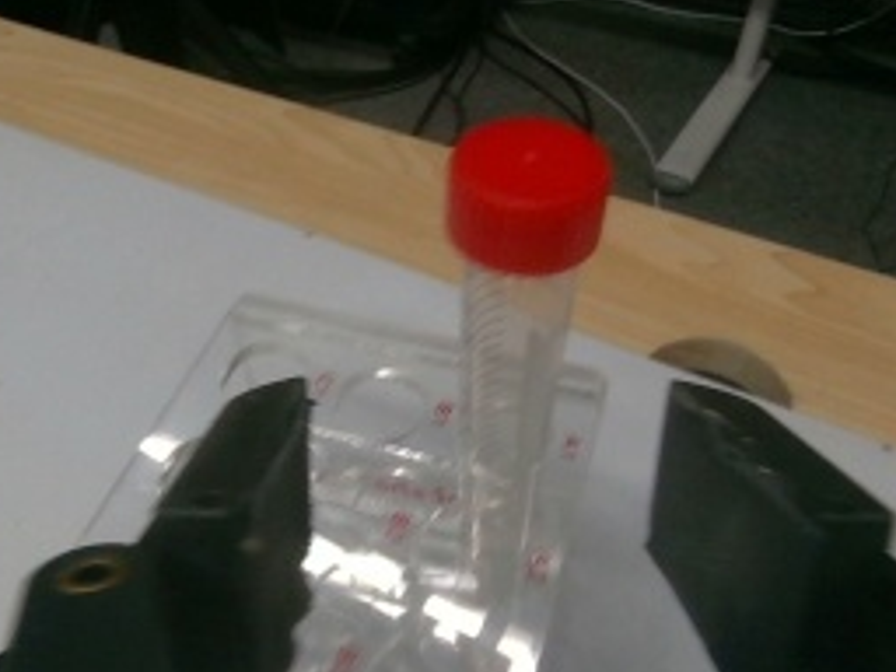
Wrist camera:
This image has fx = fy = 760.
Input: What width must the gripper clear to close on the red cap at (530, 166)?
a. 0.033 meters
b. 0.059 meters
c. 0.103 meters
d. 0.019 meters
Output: d
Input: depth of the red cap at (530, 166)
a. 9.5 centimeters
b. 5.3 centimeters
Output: a
